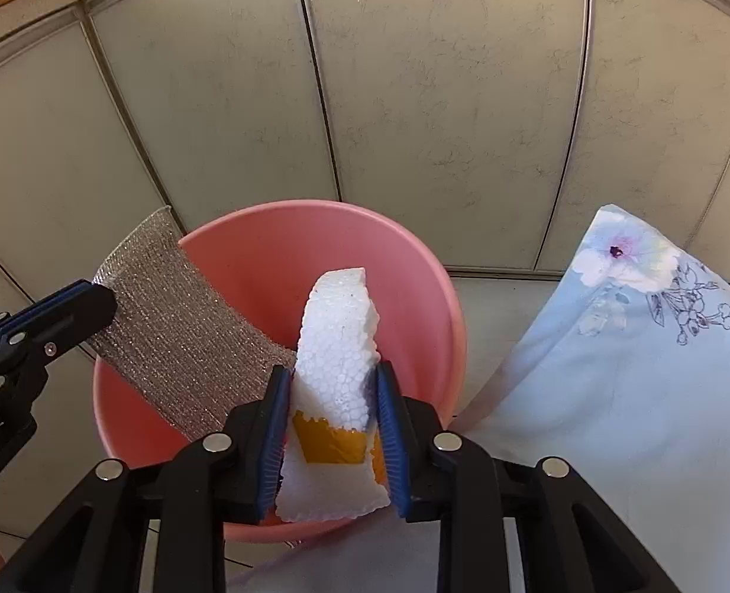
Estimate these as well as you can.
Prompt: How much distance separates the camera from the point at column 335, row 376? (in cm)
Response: 11.6 centimetres.

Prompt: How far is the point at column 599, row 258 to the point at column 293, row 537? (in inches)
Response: 9.6 inches.

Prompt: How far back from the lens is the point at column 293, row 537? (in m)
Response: 0.125 metres.

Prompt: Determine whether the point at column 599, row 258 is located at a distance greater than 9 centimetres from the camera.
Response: Yes.

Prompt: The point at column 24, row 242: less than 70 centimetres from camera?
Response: Yes.

